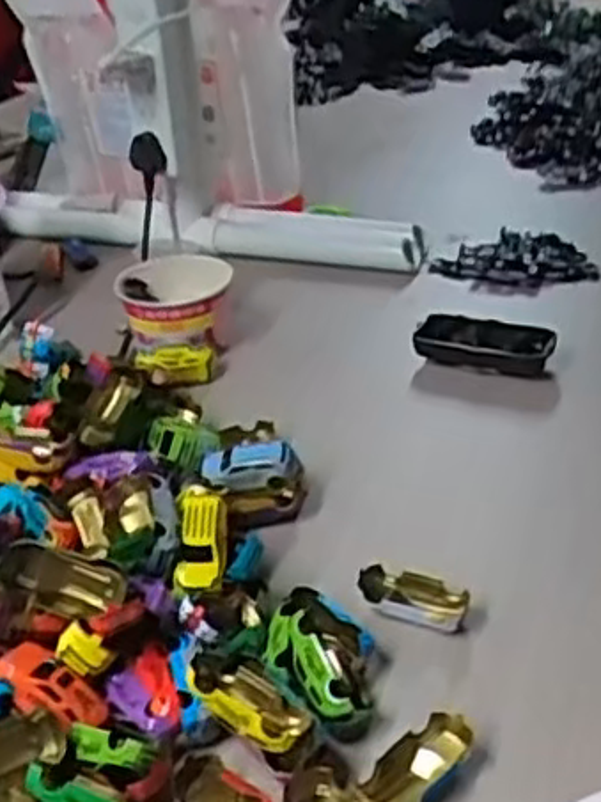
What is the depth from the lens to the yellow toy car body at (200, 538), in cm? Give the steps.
Opposite edges: (204, 487), (196, 591)
Actual span across the line of sight ≈ 6.0 cm
Span in pixels = √((204 - 196)² + (591 - 487)²) = 104 px
Focal length ≈ 1020 px
Distance from the camera = focal length · actual span / span in pixels = 1020 · 6.0 / 104 = 58.8 cm
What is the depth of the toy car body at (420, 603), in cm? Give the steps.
Opposite edges: (356, 581), (467, 613)
Actual span across the line of sight ≈ 6.6 cm
Span in pixels = √((467 - 356)² + (613 - 581)²) = 116 px
Distance from the camera = focal length · actual span / span in pixels = 1020 · 6.6 / 116 = 58.0 cm
